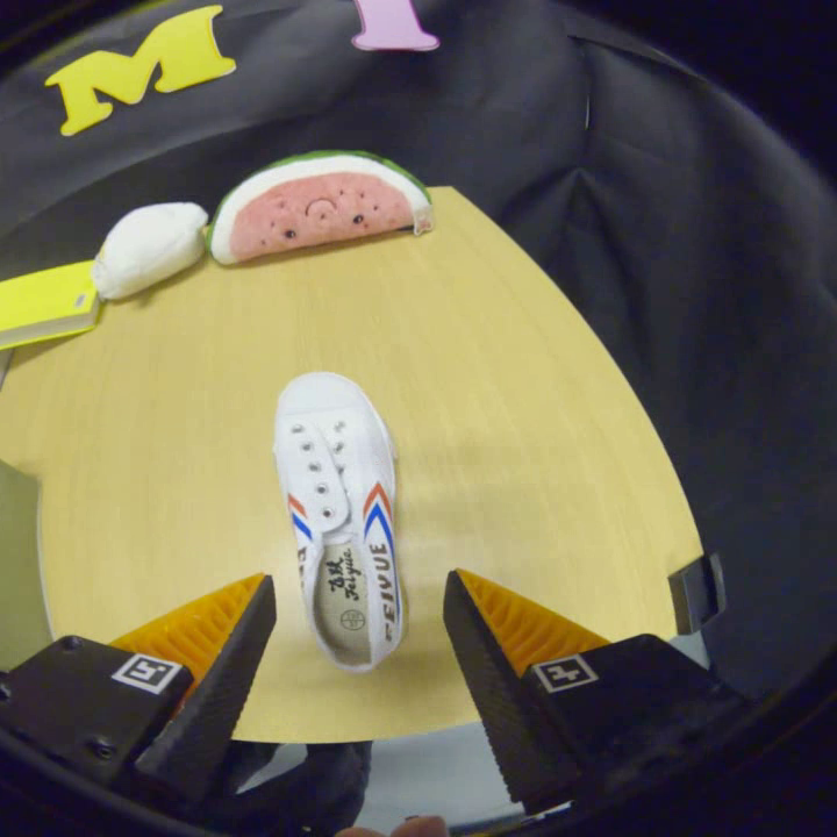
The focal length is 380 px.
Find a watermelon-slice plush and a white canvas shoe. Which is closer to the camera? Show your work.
Watermelon-slice plush: pixel (330, 195), depth ≈ 37.2 cm
White canvas shoe: pixel (335, 449), depth ≈ 25.1 cm
Compare the depths: 25.1 < 37.2
Closer: white canvas shoe
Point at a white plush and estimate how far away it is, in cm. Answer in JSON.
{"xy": [154, 242], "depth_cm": 38.2}
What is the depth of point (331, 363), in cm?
34.6
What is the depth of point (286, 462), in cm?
25.0
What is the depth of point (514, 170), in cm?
57.1
